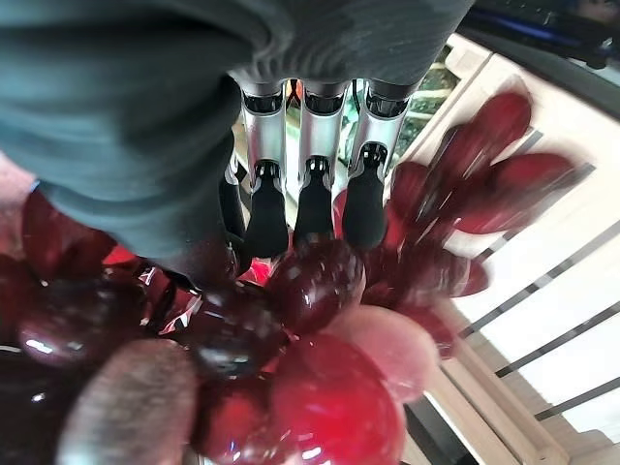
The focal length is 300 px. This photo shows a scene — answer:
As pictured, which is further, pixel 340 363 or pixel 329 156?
pixel 329 156

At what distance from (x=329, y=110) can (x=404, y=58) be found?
0.061 meters

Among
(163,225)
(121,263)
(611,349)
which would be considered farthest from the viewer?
(611,349)

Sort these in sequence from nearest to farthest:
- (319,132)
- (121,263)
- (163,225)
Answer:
(163,225), (121,263), (319,132)

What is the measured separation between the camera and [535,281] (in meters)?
0.472

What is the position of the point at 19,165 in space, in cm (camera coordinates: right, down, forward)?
(-4.6, -1.4, 5.3)

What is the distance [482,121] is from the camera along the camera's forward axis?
132 mm

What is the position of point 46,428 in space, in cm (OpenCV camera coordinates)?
(-4.9, 3.6, 6.2)

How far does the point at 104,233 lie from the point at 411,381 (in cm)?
9.2

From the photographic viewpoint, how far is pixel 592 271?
42.2 cm

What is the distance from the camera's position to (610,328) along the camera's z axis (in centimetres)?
41.8

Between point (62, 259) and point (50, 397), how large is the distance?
35 millimetres

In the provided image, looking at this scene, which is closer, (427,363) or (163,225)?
(163,225)

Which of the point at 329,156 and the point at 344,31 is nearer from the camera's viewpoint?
the point at 344,31

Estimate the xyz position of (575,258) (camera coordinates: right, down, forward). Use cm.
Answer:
(40.0, 1.3, 43.3)

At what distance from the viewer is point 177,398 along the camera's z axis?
0.219ft

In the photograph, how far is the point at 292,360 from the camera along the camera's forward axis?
0.245 ft

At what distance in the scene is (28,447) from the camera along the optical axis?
0.071m

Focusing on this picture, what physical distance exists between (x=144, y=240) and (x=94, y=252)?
0.103ft

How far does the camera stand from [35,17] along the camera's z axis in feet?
0.119

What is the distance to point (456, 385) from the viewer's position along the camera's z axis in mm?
507

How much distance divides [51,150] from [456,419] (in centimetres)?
56.2

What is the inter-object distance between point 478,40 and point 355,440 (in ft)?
1.757
